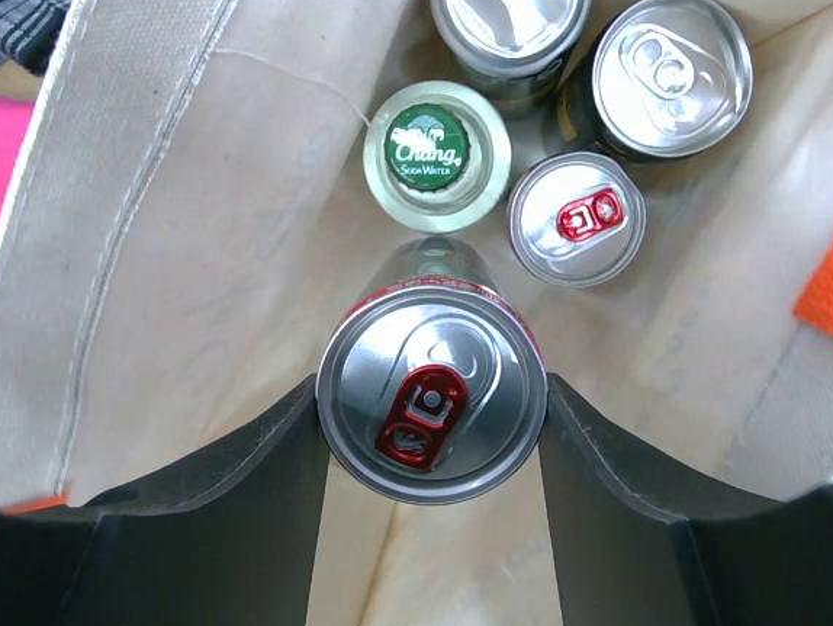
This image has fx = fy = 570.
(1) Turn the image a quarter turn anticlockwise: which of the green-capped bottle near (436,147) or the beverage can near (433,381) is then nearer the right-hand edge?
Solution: the beverage can
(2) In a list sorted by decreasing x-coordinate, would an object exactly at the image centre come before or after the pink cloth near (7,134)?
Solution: before
